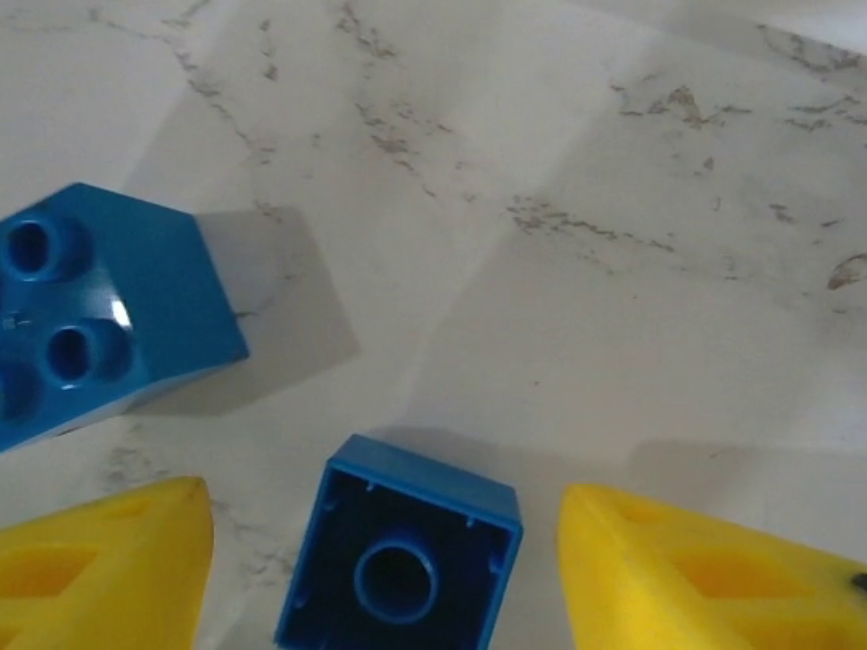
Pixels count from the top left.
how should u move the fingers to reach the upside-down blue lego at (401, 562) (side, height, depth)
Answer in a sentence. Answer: To bring the fingertips to the upside-down blue lego at (401, 562), the gripper must move 0.3 cm to the right, 1.4 cm down and 0.3 cm forward.
